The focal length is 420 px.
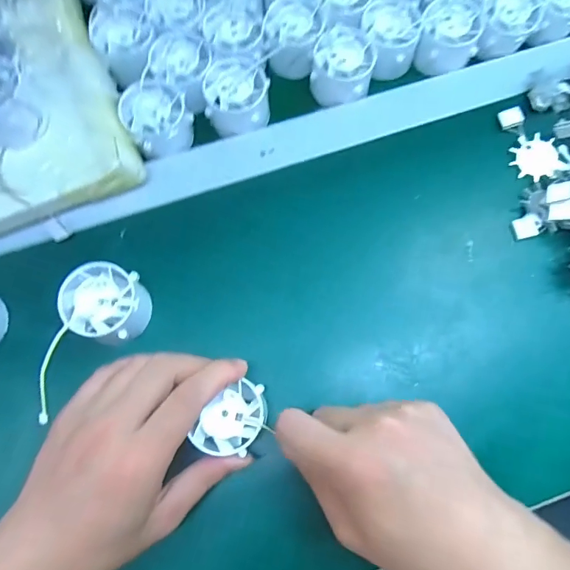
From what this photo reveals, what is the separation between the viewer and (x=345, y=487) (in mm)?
222

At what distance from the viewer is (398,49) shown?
13.82 inches

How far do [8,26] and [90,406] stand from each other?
0.321 meters

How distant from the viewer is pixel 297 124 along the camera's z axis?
1.208 ft

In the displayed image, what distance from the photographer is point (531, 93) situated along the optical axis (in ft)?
1.146

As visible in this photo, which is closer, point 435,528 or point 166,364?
point 435,528

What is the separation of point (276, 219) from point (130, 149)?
12.1 cm

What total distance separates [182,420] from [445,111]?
0.312 m

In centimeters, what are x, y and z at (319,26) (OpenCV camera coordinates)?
(3.0, -21.2, 35.9)

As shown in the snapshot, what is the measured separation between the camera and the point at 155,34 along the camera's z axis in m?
0.360

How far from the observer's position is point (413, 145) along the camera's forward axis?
356 millimetres

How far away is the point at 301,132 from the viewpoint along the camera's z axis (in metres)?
0.361

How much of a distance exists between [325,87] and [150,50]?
14.3 centimetres

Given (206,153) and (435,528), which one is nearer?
(435,528)

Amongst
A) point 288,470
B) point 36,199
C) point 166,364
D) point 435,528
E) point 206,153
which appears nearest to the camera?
point 435,528

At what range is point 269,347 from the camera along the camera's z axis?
0.358 m

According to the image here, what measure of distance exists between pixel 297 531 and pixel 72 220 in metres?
0.279

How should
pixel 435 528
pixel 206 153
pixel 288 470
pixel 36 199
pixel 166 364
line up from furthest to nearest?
pixel 206 153, pixel 36 199, pixel 288 470, pixel 166 364, pixel 435 528

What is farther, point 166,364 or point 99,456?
point 166,364

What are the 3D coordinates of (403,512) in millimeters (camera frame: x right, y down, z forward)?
(61, 118, 210)

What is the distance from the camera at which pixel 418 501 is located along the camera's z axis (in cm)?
21.0

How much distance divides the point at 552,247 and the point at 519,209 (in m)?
0.039

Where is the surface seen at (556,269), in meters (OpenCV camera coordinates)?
(0.209, -0.011, 0.318)
